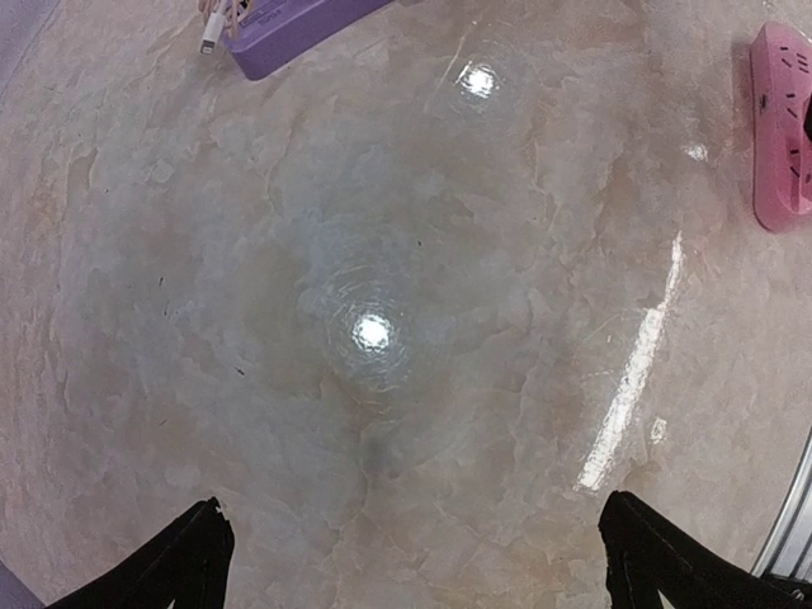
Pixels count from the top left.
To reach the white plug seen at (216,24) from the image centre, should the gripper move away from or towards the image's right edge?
Away from

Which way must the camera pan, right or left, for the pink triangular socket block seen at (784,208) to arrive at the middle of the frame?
Right

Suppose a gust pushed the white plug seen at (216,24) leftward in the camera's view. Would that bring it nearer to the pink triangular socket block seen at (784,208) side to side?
No

